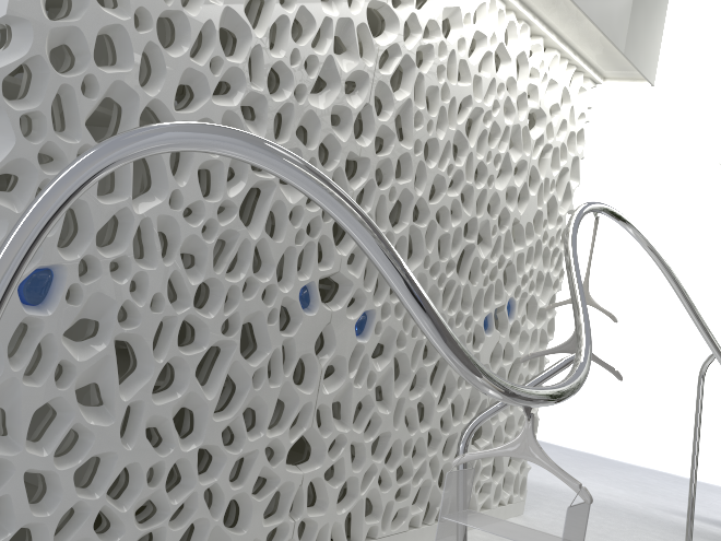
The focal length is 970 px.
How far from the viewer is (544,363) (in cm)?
694

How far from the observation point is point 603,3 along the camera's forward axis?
573 cm

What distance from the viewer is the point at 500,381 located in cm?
251

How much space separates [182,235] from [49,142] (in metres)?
0.70

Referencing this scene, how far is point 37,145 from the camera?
2844 mm

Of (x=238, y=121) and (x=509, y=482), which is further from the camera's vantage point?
(x=509, y=482)

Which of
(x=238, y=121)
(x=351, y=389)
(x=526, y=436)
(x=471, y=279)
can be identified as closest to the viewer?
(x=526, y=436)

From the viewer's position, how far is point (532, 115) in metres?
6.31

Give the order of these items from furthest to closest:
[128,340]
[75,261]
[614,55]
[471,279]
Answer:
1. [614,55]
2. [471,279]
3. [128,340]
4. [75,261]

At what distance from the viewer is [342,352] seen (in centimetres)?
454

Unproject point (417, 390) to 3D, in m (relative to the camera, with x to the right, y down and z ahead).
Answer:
(0.31, 0.66, 5.34)

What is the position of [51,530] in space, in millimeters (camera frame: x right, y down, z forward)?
(-1008, 850, 3120)

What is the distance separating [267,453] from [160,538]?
0.77 metres

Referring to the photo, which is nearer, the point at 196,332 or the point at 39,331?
the point at 39,331

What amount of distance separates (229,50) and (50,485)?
171 centimetres

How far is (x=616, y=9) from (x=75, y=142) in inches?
158

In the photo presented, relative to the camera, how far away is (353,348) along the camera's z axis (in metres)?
4.62

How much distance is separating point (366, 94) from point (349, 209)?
2.46 metres

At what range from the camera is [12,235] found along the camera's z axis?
1.73m

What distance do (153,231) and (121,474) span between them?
92 centimetres

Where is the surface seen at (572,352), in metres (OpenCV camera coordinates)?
(0.86, 0.33, 4.02)

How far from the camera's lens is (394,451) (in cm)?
522

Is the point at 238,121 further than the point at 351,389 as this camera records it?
No
